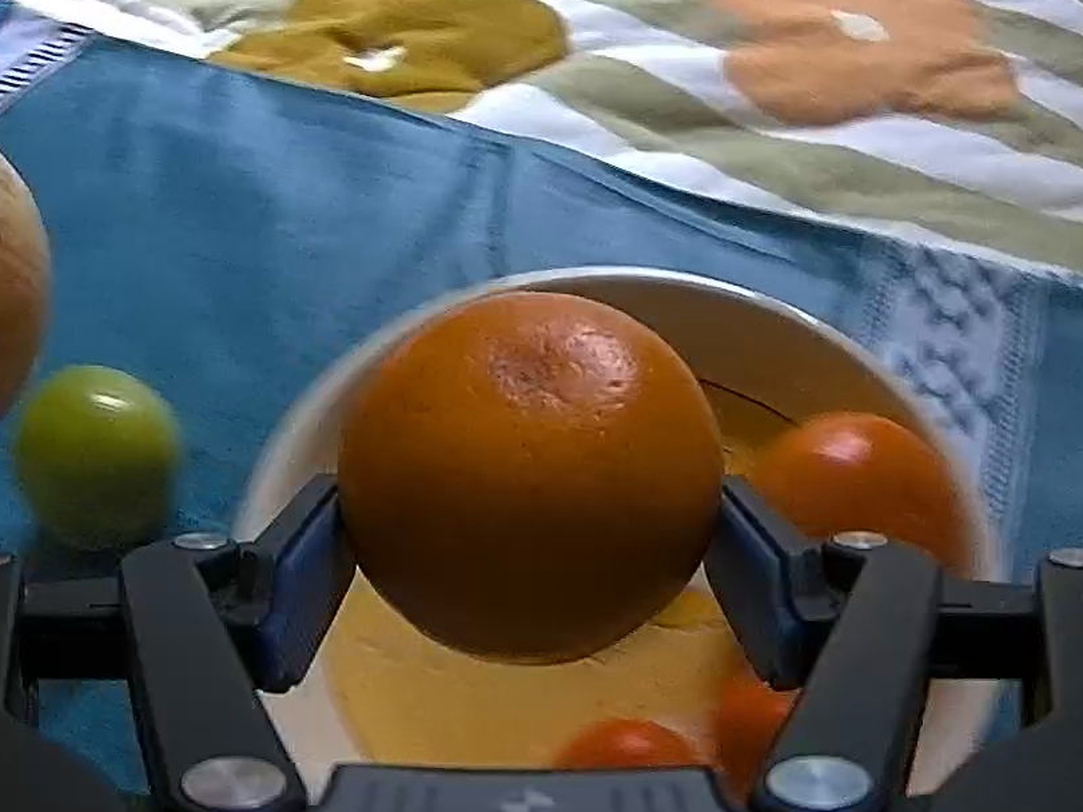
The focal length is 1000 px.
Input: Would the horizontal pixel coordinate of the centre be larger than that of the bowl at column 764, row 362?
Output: no
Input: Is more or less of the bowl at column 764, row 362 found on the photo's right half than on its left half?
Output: more
